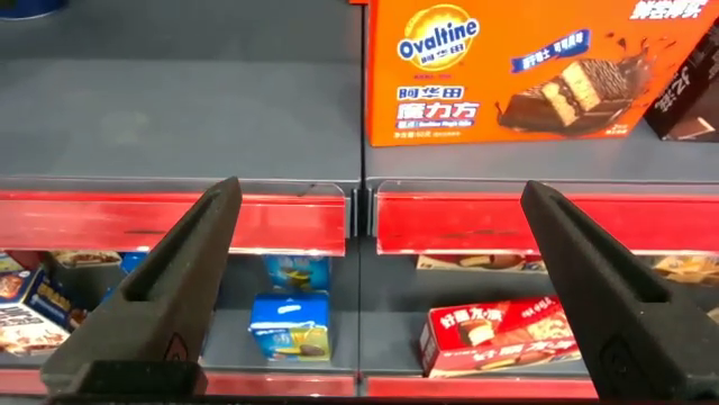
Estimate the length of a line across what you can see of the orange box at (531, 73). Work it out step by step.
Real span ~ 17.4 cm
Edge pixels: (367, 73), (673, 73)
Span in pixels = 673 - 367 = 306 px
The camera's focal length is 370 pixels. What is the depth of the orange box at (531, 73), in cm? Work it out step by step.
Depth = focal length * real span / span in pixels = 370 * 17.4 / 306 = 21.0 cm
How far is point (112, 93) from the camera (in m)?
0.285
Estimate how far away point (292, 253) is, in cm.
24.0
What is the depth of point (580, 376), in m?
0.534
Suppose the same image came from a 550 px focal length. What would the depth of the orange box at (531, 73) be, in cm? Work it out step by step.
Depth = focal length * real span / span in pixels = 550 * 17.4 / 306 = 31.3 cm
